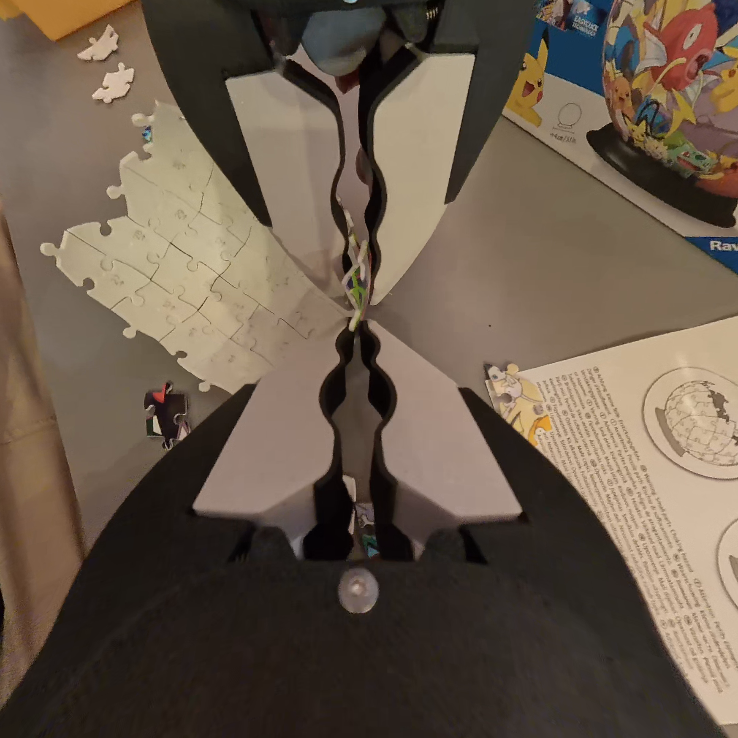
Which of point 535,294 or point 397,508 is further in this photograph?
point 535,294

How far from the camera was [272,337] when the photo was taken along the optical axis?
0.615ft

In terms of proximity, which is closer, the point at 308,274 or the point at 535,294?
the point at 308,274

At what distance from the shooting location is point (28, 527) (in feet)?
0.680

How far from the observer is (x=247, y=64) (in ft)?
0.260

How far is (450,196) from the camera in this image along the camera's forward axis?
114 millimetres

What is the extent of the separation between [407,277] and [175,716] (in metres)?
0.193

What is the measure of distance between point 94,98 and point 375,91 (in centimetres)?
32.8

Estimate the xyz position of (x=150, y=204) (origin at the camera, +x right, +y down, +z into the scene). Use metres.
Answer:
(-0.107, -0.081, 0.160)

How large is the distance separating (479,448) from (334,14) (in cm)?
11.9

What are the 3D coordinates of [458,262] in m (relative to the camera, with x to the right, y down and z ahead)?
(0.053, -0.063, 0.200)

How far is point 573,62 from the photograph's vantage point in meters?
0.166

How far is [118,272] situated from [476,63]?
17.3cm

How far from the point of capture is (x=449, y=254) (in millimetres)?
202

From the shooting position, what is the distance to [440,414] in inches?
3.45

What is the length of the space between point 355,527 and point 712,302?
213mm

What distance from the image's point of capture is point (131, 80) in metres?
0.268

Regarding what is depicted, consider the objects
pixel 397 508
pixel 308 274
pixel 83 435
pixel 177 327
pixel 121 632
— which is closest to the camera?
pixel 121 632

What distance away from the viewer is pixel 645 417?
16.9 cm

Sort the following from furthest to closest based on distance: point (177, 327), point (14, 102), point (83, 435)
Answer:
point (14, 102) > point (83, 435) > point (177, 327)

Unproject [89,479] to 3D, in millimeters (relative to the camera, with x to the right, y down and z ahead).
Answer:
(-164, 64, 197)

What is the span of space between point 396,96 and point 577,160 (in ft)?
0.551

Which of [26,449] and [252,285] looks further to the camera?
[26,449]
